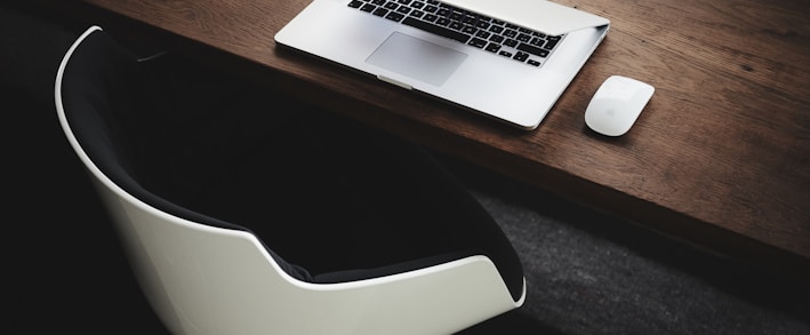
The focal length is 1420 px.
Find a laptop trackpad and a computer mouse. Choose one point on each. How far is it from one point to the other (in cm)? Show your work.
Laptop trackpad: at (416, 58), depth ≈ 181.7 cm
Computer mouse: at (617, 105), depth ≈ 171.6 cm
Difference across the image ≈ 25.1 cm
Depth difference = 181.7 − 171.6 = 10.1 cm
Straight-line distance = √(difference across the image² + depth difference²) = √(25.1² + 10.1²) = 27.1 cm
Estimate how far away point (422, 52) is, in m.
1.83
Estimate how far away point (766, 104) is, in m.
1.77
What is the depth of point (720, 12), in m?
1.92
